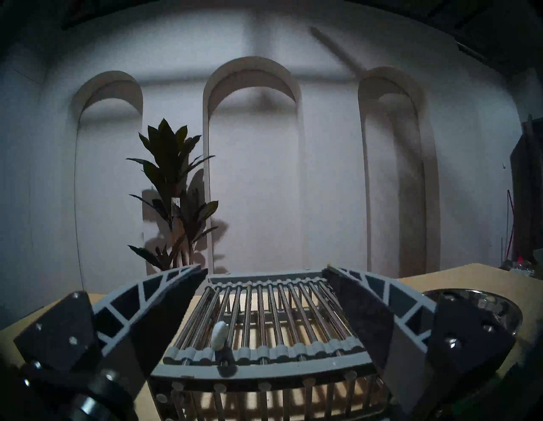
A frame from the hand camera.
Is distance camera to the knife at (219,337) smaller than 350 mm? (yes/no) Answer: Yes.
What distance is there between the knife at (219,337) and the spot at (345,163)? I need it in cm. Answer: 171.7 cm.
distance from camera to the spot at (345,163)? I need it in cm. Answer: 165.4 cm.
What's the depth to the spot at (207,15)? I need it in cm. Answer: 155.8 cm.
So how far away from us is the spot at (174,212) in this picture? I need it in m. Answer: 1.392 m.
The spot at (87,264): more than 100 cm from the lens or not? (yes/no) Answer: Yes.
